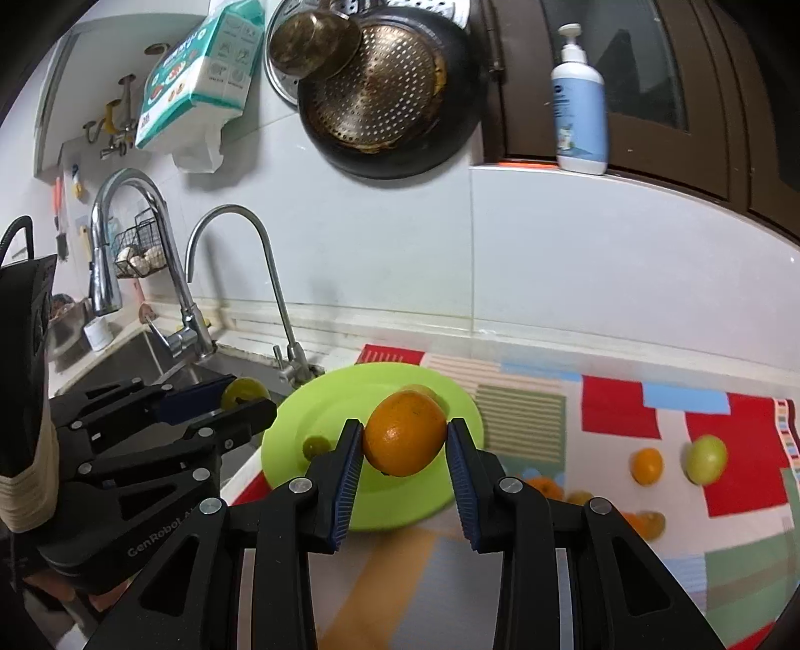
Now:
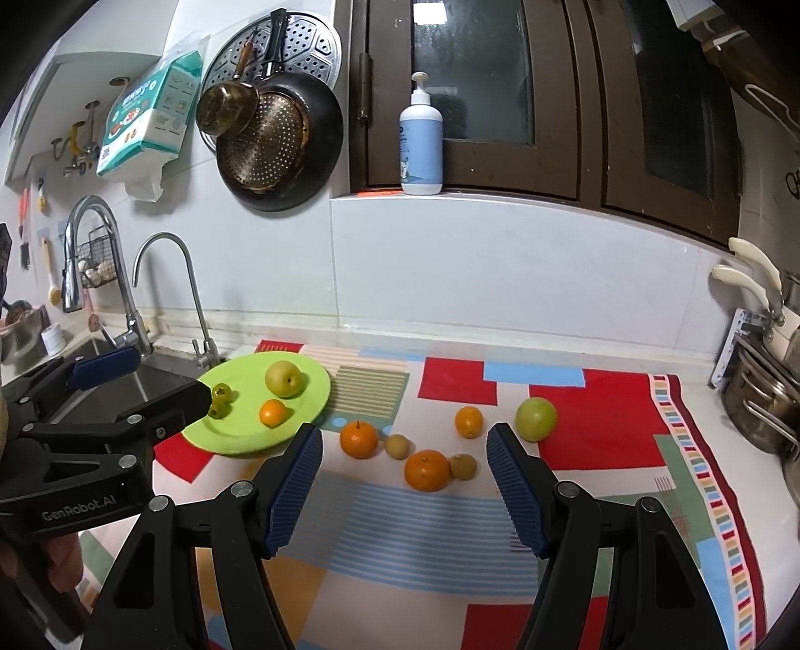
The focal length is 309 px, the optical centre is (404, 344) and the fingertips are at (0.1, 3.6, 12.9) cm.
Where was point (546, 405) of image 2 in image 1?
[719, 444]
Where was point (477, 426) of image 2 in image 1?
[658, 471]
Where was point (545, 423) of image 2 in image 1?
[719, 466]
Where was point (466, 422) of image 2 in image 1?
[649, 468]
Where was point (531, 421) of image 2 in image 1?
[707, 464]
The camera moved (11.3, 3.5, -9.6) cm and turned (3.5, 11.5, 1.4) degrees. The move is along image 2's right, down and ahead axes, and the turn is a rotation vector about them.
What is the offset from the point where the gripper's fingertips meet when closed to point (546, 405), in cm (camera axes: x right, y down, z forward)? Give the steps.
In image 1: (719, 444)
Lens distortion: too large to triangulate
Depth by eye ≈ 30.7 cm
Right of the camera ≈ 15.5 cm
Down from the camera ≈ 6.7 cm
Offset = (right, down, depth) − fingertips = (15.5, 6.7, 30.7) − (0.1, 3.6, 12.9) = (15.4, 3.1, 17.8) cm
If I closed now, would that point be between the fingertips? no
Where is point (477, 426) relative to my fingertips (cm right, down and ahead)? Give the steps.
In image 1: (658, 471)
Lens distortion: too large to triangulate
Depth by eye ≈ 32.1 cm
Right of the camera ≈ 7.9 cm
Down from the camera ≈ 8.9 cm
Offset = (right, down, depth) − fingertips = (7.9, 8.9, 32.1) − (0.1, 3.6, 12.9) = (7.8, 5.3, 19.2) cm
If I closed now, would that point be between the fingertips? no
